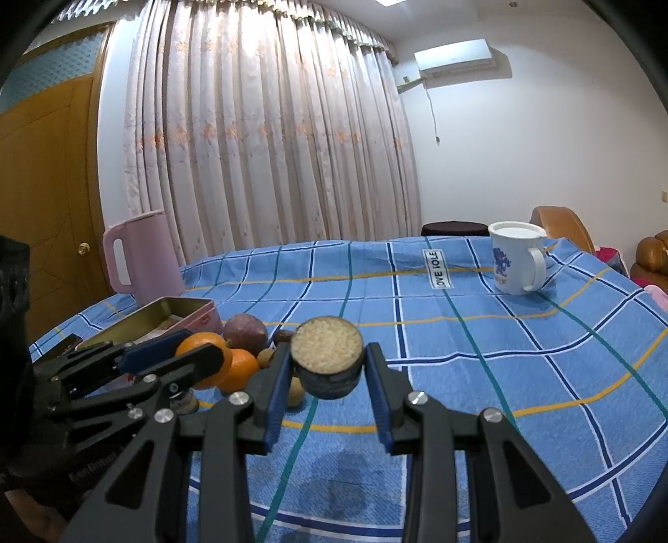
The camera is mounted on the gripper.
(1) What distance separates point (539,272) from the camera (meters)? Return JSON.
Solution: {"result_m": 0.257}
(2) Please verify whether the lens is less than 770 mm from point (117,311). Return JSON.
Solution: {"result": true}
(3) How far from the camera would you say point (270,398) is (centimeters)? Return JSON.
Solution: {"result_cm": 8.0}
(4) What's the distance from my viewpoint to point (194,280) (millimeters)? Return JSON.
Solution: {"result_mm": 597}
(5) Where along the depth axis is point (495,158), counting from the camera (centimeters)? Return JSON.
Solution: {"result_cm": 179.0}
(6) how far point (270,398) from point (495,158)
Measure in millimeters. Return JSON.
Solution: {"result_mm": 2656}
